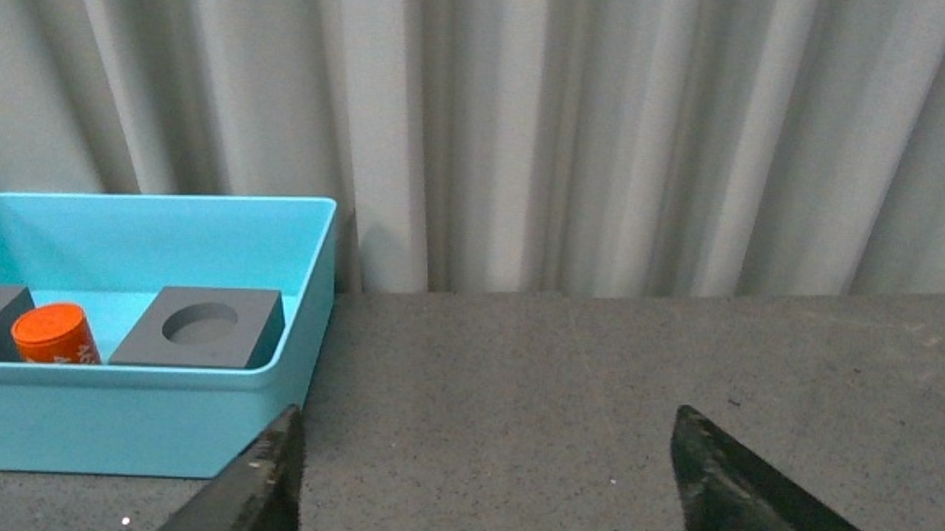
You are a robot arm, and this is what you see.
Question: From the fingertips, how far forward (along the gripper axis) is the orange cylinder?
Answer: about 280 millimeters

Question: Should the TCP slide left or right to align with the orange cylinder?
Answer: left

